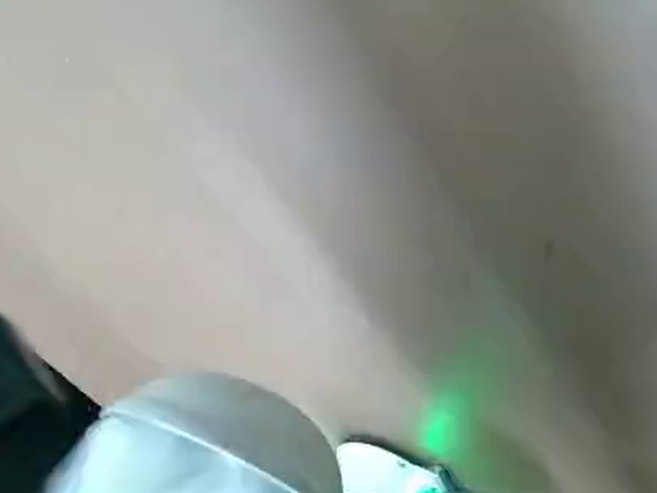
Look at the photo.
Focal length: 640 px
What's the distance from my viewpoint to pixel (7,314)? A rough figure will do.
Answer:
1057 millimeters
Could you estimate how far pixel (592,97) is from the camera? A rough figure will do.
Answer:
367 millimeters
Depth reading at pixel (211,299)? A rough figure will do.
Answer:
731 millimeters
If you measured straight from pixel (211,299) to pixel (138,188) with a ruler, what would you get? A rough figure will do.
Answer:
156 millimeters
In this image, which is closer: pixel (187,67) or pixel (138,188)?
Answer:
Pixel (187,67)
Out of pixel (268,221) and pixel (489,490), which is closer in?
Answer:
Pixel (268,221)
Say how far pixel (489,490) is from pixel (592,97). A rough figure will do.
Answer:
550 millimeters
